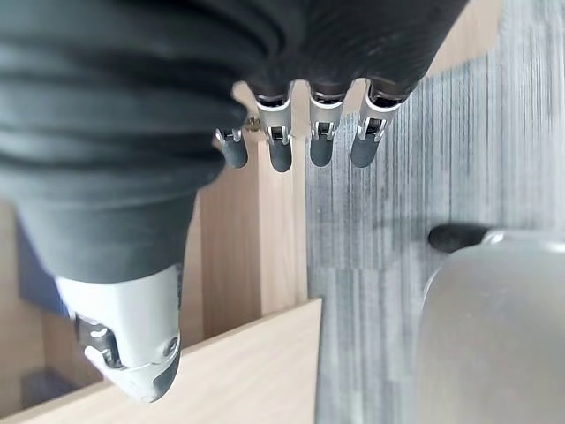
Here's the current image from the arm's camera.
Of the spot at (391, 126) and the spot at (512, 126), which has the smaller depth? the spot at (512, 126)
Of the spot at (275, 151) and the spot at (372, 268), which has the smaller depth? the spot at (275, 151)
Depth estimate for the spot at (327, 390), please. roughly 0.710 m
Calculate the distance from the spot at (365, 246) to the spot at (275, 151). roughly 0.547 m
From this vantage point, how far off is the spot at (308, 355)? roughly 0.702 m
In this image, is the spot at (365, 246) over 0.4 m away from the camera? yep
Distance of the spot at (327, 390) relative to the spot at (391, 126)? roughly 0.668 m
